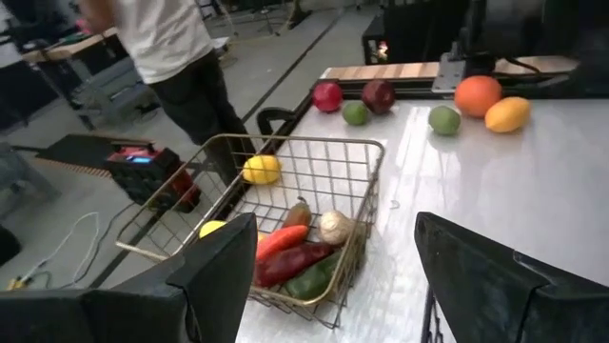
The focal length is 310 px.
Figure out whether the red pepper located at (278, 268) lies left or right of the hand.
Left.
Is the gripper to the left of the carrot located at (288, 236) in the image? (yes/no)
No.
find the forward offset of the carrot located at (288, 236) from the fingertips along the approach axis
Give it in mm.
About 245 millimeters.
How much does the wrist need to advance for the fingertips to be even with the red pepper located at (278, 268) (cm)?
About 19.8 centimeters.
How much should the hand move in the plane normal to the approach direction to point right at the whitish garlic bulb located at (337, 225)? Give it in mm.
29 millimeters right / 148 millimeters down.
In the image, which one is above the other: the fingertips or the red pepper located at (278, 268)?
The fingertips.
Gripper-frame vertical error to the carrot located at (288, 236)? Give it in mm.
153 millimeters down.
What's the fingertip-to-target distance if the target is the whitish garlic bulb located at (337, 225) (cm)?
About 30.6 centimeters.
